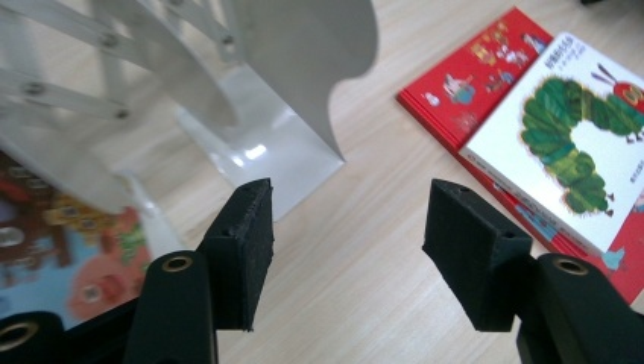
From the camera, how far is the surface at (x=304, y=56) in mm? 215 millimeters
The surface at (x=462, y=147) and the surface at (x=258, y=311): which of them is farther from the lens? the surface at (x=462, y=147)
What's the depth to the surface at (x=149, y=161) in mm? 277 millimeters
